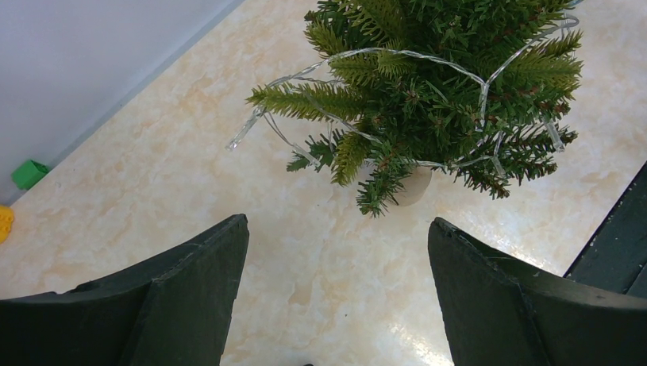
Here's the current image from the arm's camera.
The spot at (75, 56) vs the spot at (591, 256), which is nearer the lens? spot at (591, 256)
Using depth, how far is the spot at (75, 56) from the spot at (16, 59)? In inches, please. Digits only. 2.8
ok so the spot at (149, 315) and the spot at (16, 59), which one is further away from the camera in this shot spot at (16, 59)
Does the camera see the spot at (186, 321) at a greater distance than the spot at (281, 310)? No.
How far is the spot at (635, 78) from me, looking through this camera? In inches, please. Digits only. 20.1
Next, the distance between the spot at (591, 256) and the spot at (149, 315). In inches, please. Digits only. 21.3
